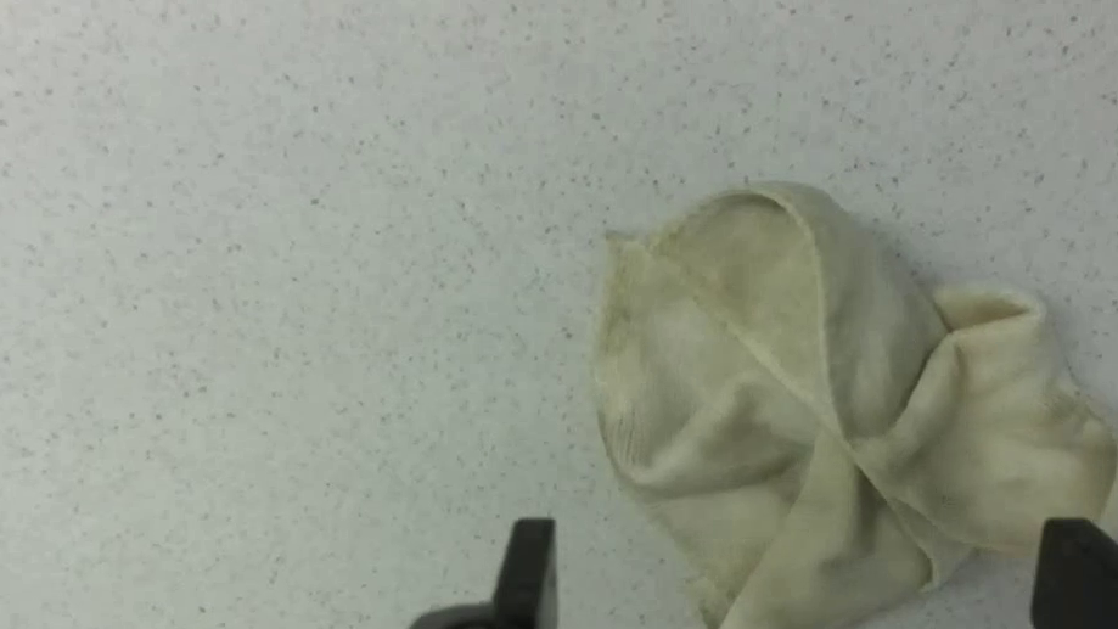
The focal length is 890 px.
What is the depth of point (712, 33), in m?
0.292
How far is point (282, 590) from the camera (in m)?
0.359
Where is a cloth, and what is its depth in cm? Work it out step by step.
Pixel: (850, 427)
Opposite edges: (622, 480), (1043, 308)
Size in pixels = sqrt((1043 - 622)**2 + (480 - 308)**2) = 455 px
True size ~ 15.2 cm
Distance from the camera = focal length * true size / size in pixels = 890 * 15.2 / 455 = 29.7 cm
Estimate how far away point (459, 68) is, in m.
0.296
